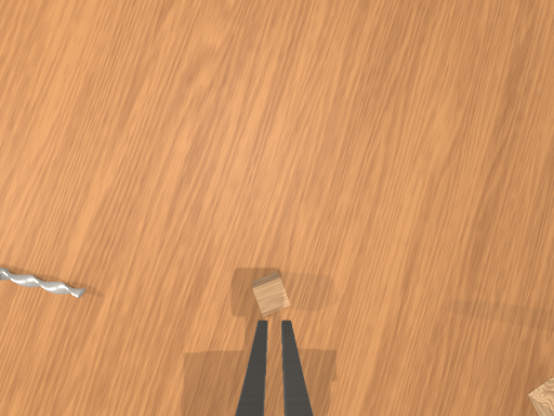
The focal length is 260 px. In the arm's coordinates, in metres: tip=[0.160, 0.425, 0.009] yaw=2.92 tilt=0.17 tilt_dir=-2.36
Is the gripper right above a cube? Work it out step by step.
Cube: pixel (269, 294)
Where the gripper would land: (268, 297)
Offset right in the image ≈ 0.001 m
Offset up in the image ≈ 0.003 m
Image right, in the arm's axes = (cos(yaw), sin(yaw)) = (cos(2.92), sin(2.92)) = (-0.976, 0.220)
Image up, in the arm's axes = (-sin(yaw), cos(yaw)) = (-0.220, -0.976)
Move = offset right · image right + offset up · image up = 0.001 · (-0.976, 0.220) + 0.003 · (-0.220, -0.976) = (-0.002, -0.003) m
Goal = tip + move = (0.160, 0.425) + (-0.002, -0.003) = (0.158, 0.422) m
Length of the move = √((-0.002)² + (-0.003)²) = 0.004 m
Lined up (within 0.02 m)? 0.004 < 0.02, so yes
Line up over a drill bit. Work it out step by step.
Drill bit: pixel (38, 283)
Where the gripper would land: (268, 297)
Offset right in the image ≈ -0.177 m
Offset up in the image ≈ 0.012 m
Image right, in the arm's axes = (cos(yaw), sin(yaw)) = (cos(2.92), sin(2.92)) = (-0.976, 0.220)
Image up, in the arm's axes = (-sin(yaw), cos(yaw)) = (-0.220, -0.976)
Move = offset right · image right + offset up · image up = -0.177 · (-0.976, 0.220) + 0.012 · (-0.220, -0.976) = (0.170, -0.051) m
Goal = tip + move = (0.160, 0.425) + (0.170, -0.051) = (0.330, 0.374) m
Length of the move = √(0.170² + (-0.051)²) = 0.177 m
Lined up before moving (within 0.02 m)? 0.177 ≥ 0.02, so no
